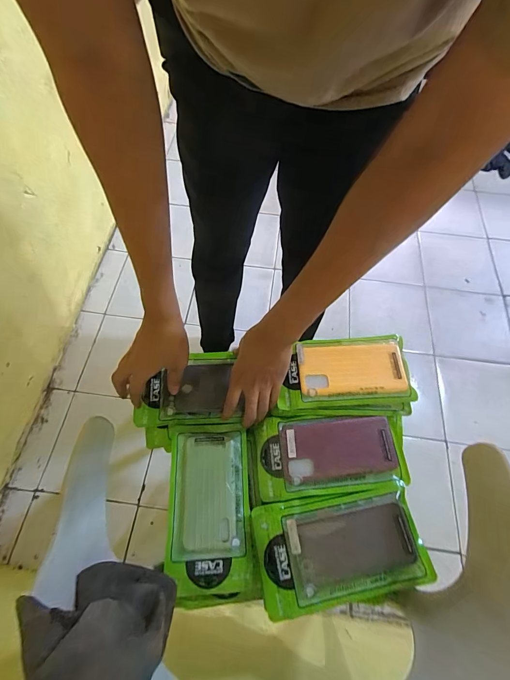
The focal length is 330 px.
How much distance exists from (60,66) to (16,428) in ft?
3.209

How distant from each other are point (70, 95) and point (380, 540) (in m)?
0.592

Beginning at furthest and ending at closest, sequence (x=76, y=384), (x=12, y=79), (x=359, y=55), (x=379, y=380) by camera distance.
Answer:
1. (x=76, y=384)
2. (x=12, y=79)
3. (x=379, y=380)
4. (x=359, y=55)

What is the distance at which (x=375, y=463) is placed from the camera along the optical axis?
46.8 centimetres

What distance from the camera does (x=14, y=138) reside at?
82.4 cm

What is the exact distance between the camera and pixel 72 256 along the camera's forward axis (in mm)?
1127

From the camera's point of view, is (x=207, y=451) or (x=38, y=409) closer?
(x=207, y=451)

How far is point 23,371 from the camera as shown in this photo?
0.947 meters

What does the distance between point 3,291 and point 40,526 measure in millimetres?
638

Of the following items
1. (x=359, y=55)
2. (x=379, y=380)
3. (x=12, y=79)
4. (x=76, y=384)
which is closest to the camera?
(x=359, y=55)

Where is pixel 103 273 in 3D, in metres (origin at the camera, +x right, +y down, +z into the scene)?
(-0.591, -0.259, 1.270)

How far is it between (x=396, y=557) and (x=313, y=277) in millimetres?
365

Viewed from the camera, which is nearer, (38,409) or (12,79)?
(12,79)

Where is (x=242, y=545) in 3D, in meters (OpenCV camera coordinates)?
(-0.017, 0.276, 0.438)

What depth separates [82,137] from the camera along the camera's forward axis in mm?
303

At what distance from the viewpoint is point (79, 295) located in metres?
1.179

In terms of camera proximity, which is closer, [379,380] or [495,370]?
[379,380]

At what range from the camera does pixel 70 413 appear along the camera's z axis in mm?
1042

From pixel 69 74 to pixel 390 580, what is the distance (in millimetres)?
615

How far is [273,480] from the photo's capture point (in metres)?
0.461

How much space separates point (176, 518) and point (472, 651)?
352mm

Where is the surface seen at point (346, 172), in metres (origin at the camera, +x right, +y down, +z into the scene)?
(0.174, -0.317, 0.618)

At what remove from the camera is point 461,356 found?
115.5cm
